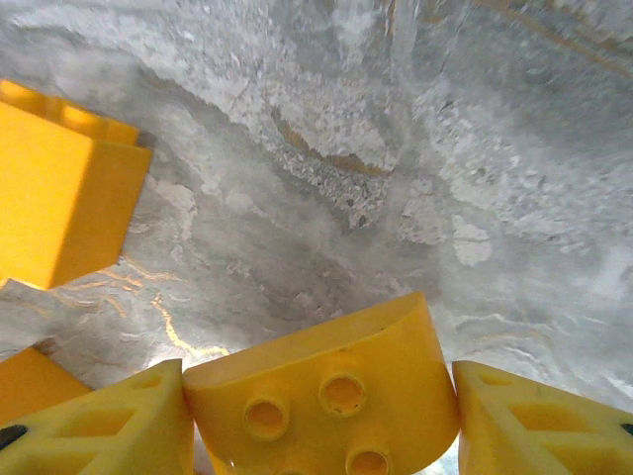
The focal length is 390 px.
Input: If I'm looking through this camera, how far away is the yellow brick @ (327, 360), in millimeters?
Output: about 78 mm
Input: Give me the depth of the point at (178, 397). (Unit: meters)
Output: about 0.079 m
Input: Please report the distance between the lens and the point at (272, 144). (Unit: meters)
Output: about 0.116 m
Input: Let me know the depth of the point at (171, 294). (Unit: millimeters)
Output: about 123 mm
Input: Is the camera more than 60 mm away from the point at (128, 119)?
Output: yes
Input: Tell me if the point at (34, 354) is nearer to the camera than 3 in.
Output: no
